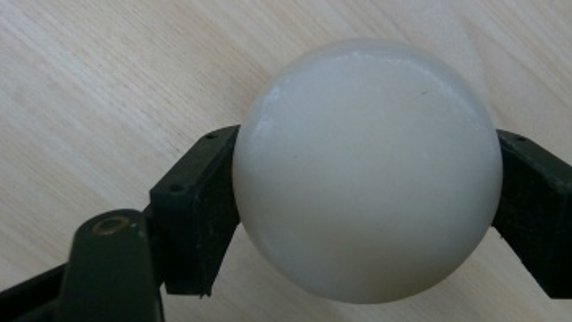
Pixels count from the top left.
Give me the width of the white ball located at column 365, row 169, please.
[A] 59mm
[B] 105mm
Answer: A
